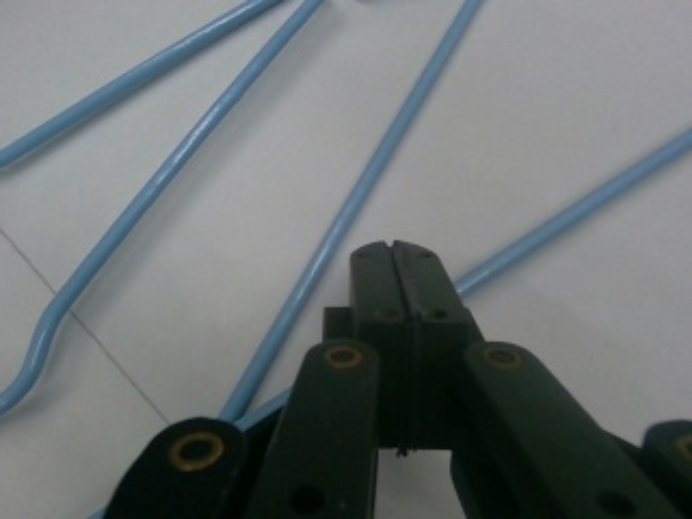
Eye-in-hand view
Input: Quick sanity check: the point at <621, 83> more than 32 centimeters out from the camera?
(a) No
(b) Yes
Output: (a) No
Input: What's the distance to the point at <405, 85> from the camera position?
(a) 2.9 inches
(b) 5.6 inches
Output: (b) 5.6 inches
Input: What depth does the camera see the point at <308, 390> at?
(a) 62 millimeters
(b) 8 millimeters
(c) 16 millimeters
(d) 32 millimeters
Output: (a) 62 millimeters
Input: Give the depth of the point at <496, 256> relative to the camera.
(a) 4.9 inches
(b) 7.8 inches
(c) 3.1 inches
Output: (a) 4.9 inches
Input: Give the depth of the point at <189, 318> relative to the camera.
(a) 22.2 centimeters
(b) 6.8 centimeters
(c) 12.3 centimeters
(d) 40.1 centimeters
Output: (c) 12.3 centimeters
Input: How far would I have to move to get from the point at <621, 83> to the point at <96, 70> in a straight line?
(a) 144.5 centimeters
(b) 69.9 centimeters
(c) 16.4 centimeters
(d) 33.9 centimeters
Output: (c) 16.4 centimeters
